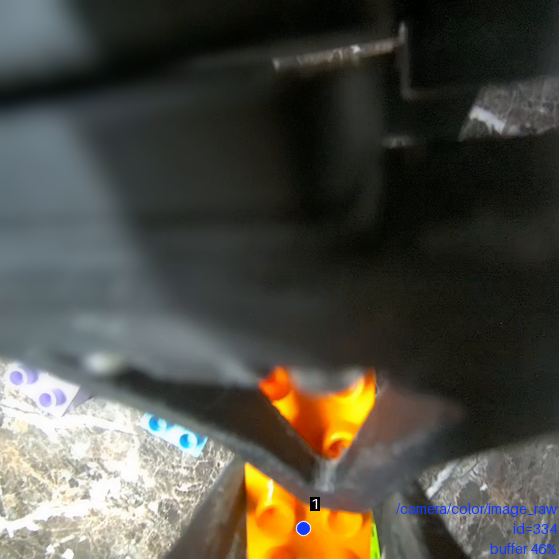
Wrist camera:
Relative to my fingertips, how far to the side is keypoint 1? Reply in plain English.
0.2 centimetres to the left, more or less.
